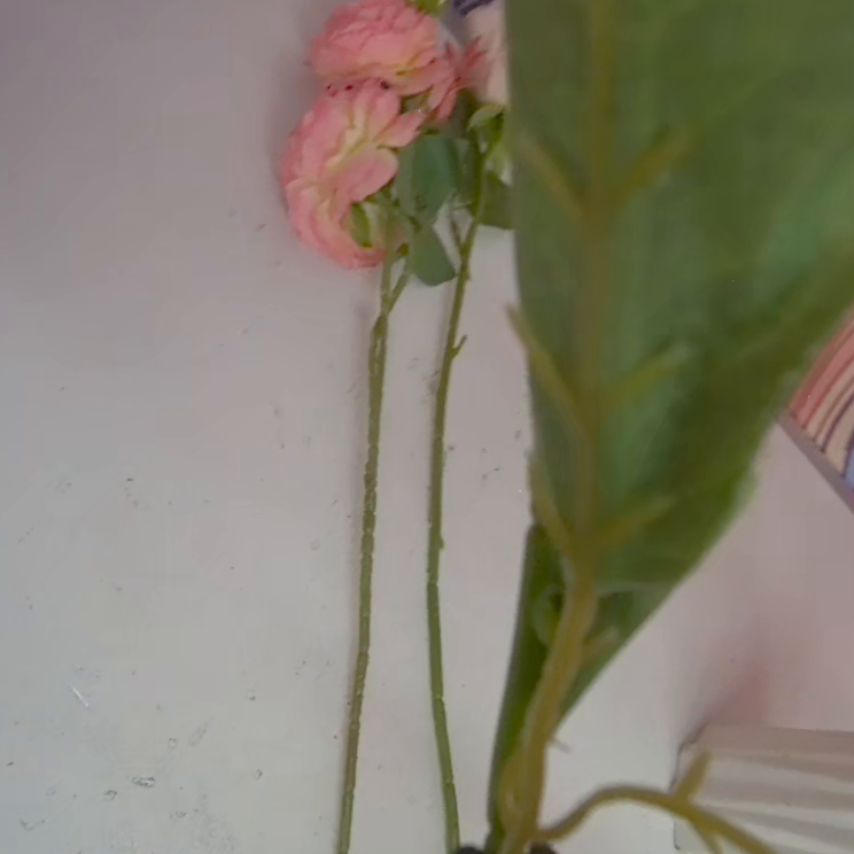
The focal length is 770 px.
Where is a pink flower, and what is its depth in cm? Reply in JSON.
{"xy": [336, 168], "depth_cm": 35.0}
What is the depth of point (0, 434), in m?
0.290
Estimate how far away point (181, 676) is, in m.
0.307
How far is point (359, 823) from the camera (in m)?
0.333
